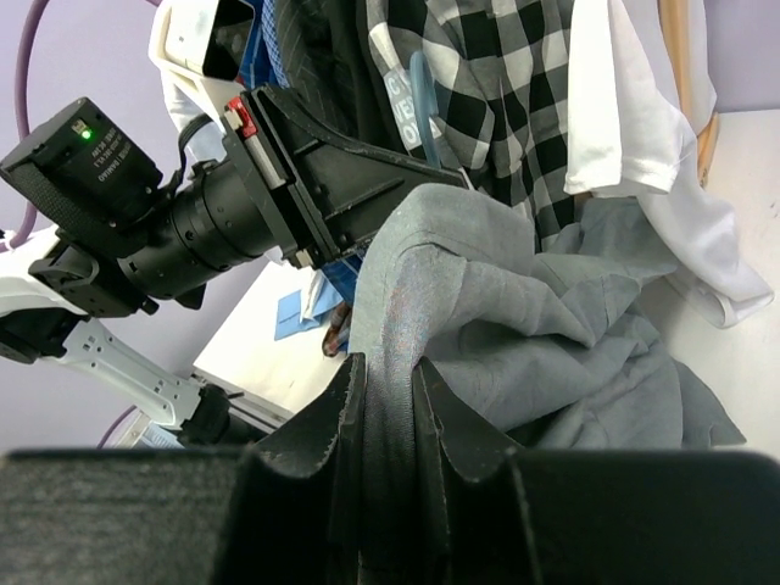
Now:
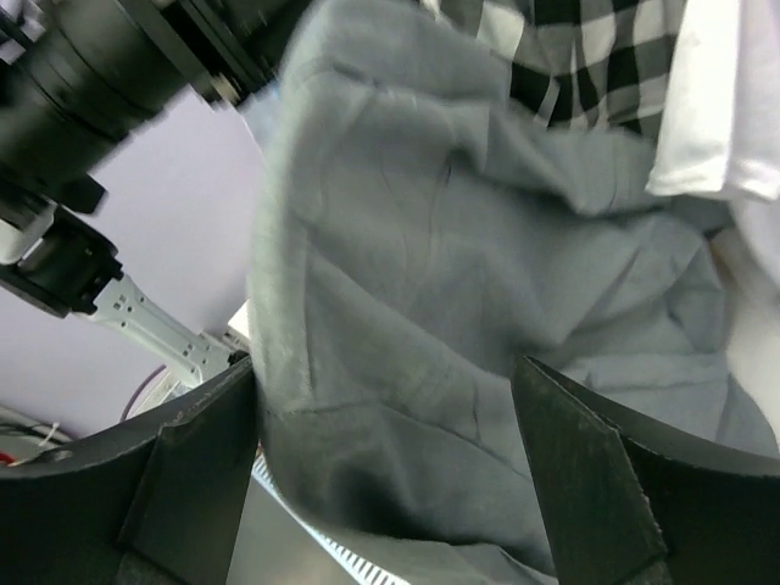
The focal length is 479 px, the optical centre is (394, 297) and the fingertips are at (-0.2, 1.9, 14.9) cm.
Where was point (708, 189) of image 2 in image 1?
[610, 183]
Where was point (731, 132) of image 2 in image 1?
[621, 136]
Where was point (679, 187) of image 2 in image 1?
[587, 184]
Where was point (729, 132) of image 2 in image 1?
[619, 136]
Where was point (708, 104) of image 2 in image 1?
[599, 114]
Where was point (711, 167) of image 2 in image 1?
[609, 165]
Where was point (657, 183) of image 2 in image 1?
[570, 183]
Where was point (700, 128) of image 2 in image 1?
[596, 135]
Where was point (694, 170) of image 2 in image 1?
[596, 168]
